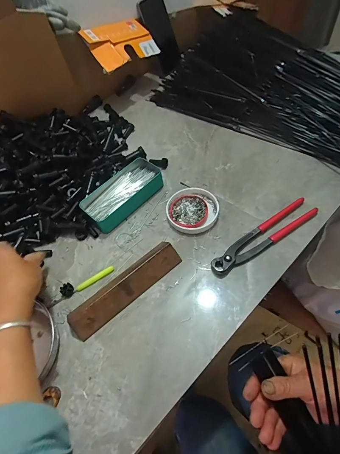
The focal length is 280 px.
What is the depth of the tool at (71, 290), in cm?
42.5
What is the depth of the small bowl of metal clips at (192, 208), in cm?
48.9
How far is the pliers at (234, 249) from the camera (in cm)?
43.4
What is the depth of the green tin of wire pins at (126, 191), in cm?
50.4
